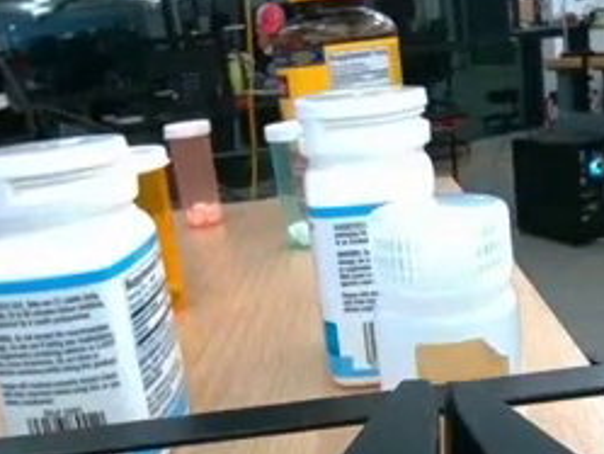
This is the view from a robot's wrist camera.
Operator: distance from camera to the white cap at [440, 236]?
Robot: roughly 19.0 cm
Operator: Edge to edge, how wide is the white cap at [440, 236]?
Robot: roughly 2.3 cm
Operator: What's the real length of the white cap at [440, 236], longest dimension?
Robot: roughly 3.5 cm
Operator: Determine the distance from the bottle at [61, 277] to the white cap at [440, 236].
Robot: roughly 9.9 cm
